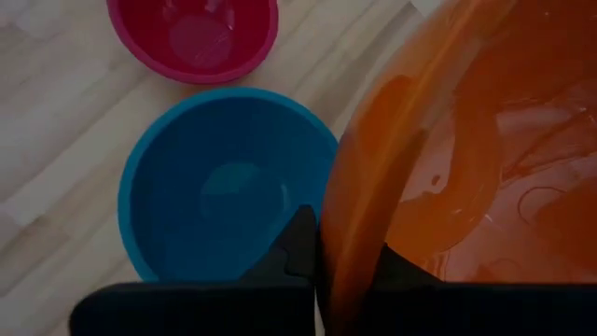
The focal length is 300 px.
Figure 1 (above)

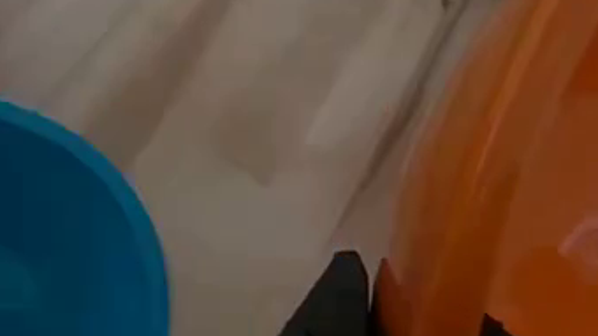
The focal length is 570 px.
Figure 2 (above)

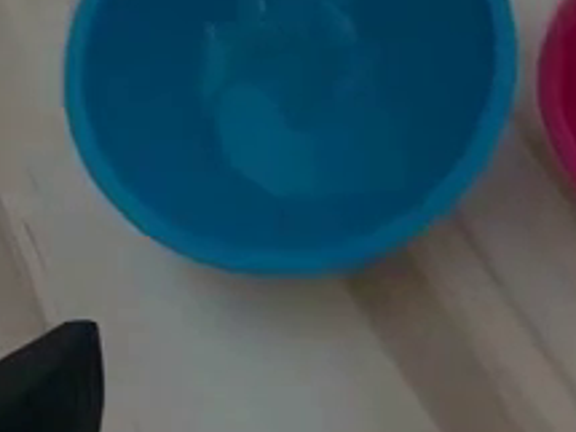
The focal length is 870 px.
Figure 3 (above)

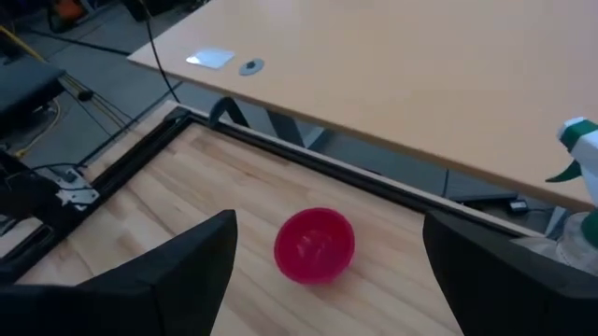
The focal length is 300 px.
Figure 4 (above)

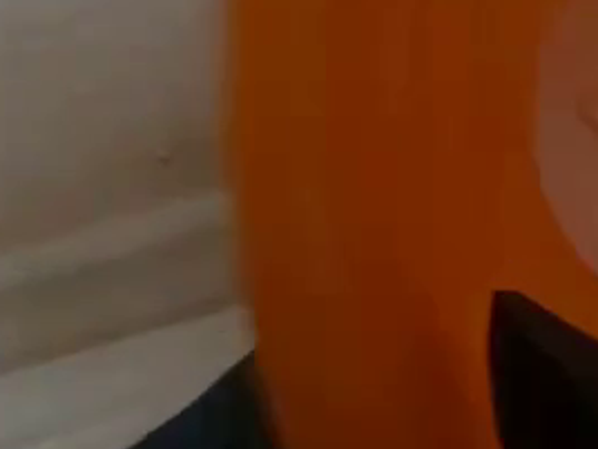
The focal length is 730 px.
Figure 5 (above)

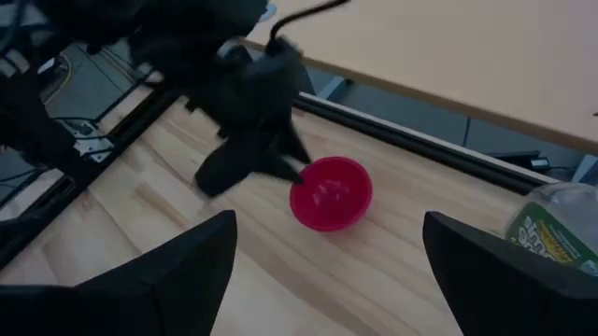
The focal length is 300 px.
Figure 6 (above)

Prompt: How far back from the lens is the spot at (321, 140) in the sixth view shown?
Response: 21.3 inches

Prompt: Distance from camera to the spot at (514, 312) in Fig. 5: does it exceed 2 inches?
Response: yes

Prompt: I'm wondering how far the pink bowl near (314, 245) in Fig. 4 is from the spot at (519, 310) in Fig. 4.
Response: 16.2 inches

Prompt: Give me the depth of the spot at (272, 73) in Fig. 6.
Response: 10.5 inches

